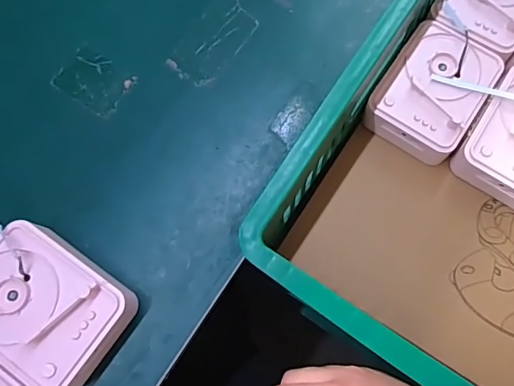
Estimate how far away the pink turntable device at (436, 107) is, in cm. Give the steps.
Opposite edges: (461, 34), (393, 144)
Physical size ≈ 13.5 cm
Size in the image = sqrt((461 - 393)^2 + (144 - 34)^2) = 129 px
Focal length ≈ 470 px
Distance from the camera = focal length * physical size / size in the image = 470 * 13.5 / 129 = 49.2 cm
